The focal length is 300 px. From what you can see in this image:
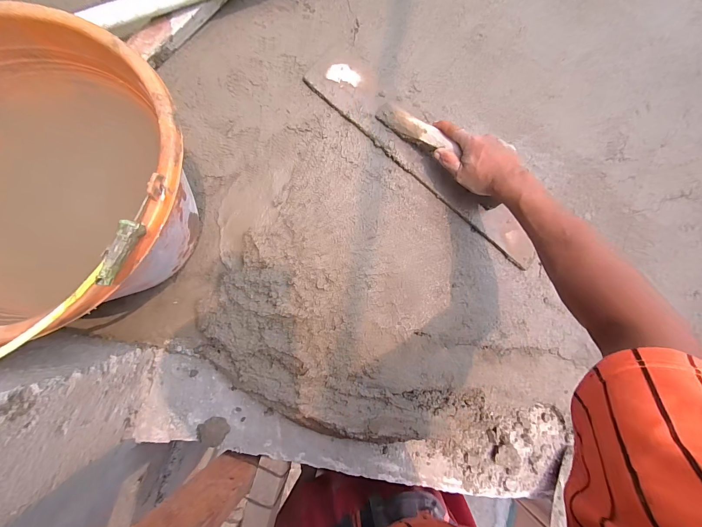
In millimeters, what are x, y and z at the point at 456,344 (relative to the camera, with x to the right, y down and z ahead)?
(170, 131, 478)

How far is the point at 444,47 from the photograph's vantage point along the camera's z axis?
530 millimetres

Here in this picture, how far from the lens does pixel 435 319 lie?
0.475 metres

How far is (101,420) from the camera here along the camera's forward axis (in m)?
0.332

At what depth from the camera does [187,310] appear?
43.0 centimetres

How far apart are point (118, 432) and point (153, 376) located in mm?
71

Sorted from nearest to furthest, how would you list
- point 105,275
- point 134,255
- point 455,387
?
1. point 105,275
2. point 134,255
3. point 455,387

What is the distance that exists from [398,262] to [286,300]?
18.5cm

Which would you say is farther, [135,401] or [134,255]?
[135,401]

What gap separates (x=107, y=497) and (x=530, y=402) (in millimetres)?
636

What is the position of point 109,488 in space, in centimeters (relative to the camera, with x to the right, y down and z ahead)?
(-31.9, 29.7, 39.1)

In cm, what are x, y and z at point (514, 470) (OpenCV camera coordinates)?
(25.9, 32.9, 47.0)

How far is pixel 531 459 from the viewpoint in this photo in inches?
19.26

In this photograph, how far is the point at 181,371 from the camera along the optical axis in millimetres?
428

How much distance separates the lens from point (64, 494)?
1.000 feet

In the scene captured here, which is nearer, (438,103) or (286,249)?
(286,249)

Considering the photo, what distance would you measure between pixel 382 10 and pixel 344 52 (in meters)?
0.119

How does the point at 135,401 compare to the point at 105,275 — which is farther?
the point at 135,401

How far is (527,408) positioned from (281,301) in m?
0.442

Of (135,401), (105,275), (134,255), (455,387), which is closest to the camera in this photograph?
(105,275)

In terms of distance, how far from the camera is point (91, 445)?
325 millimetres

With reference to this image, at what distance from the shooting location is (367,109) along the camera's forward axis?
489 mm

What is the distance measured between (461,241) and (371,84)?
1.001 ft
